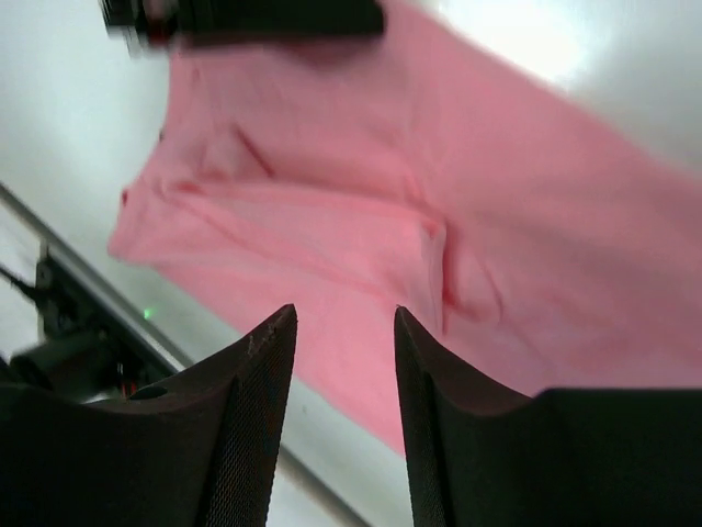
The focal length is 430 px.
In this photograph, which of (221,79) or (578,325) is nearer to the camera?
(578,325)

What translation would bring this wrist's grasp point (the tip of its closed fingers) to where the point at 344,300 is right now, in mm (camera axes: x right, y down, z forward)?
(-3, 4, 96)

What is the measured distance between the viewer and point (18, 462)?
0.103 feet

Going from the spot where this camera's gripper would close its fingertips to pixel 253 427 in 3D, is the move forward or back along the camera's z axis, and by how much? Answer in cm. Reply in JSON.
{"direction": "back", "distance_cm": 6.8}

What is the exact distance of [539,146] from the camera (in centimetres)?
17.5

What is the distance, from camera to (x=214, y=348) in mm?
313

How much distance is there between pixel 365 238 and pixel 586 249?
10.3 cm

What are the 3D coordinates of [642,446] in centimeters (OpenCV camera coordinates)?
(2.1, 1.4, 3.1)

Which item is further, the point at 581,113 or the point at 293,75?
the point at 293,75

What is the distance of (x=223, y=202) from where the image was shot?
10.26 inches

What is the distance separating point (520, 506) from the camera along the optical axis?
33mm

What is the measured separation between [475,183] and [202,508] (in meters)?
0.16

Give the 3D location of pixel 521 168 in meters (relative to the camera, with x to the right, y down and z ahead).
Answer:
(0.068, -0.039, 0.181)

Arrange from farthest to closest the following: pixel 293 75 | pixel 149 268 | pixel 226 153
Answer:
1. pixel 149 268
2. pixel 226 153
3. pixel 293 75

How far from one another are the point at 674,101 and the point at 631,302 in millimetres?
78

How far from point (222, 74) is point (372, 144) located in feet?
0.32

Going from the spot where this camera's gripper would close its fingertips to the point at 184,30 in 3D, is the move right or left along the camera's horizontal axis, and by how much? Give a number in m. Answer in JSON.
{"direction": "left", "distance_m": 0.047}

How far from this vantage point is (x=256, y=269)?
269 millimetres

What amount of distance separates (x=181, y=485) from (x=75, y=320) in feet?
1.28

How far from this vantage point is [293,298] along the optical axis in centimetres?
26.3

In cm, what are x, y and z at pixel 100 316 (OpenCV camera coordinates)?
(-22.0, 4.8, 36.0)

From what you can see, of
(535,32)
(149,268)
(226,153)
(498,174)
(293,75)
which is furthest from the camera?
(149,268)

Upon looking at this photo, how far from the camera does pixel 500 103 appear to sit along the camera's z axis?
177 mm

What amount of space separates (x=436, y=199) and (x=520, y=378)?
0.316 feet

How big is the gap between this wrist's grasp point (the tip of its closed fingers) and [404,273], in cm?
7.9

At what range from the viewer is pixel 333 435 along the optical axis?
283 millimetres

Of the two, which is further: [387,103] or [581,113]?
[387,103]
